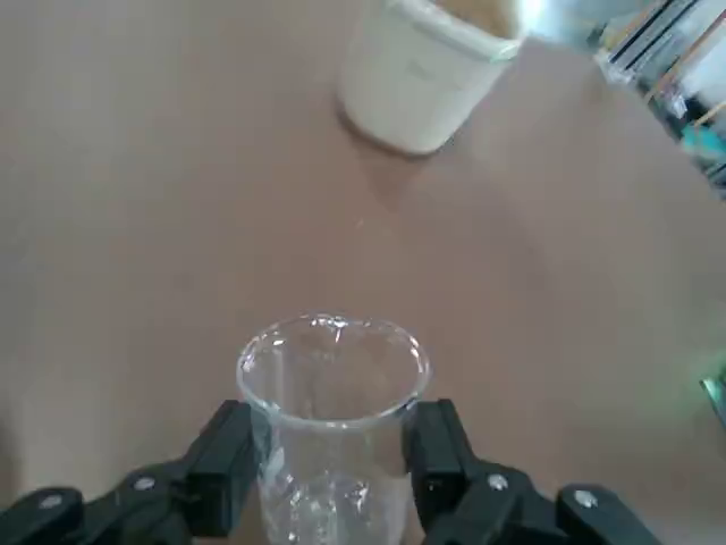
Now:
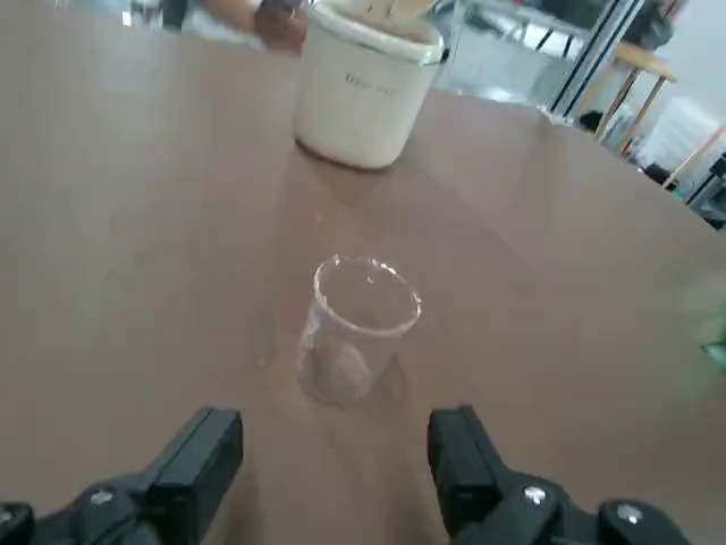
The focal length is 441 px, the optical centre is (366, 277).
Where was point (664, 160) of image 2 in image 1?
[709, 90]
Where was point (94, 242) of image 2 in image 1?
[133, 258]
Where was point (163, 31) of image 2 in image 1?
out of view
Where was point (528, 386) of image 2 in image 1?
[536, 427]
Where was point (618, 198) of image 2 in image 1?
[658, 190]
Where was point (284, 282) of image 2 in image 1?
[321, 307]
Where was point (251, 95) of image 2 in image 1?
[288, 37]
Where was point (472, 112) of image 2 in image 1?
[525, 64]
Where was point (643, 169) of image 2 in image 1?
[685, 99]
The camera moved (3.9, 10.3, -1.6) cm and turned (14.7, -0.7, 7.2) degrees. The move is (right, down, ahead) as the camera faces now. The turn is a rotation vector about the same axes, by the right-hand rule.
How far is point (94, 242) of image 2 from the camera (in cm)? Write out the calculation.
Match in image 1: (133, 258)
Lens distortion: small
Without the rotation = (133, 258) rotated by (-14.7, 0.7, -7.2) degrees = (139, 402)
Shift in y = 402 - 242 = 160 px
Pixels from centre = 402 - 277 = 125 px
Depth = (focal length * move down - pixels from centre * move ahead) / shift = (441 * 10.3 - 125 * (-1.6)) / 160 = (4542.3 - (-200)) / 160 = 4742.3 / 160 = 29.6 cm
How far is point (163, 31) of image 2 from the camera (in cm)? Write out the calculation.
Match in image 1: out of view, so can't triangulate
Depth ≈ 59.8 cm
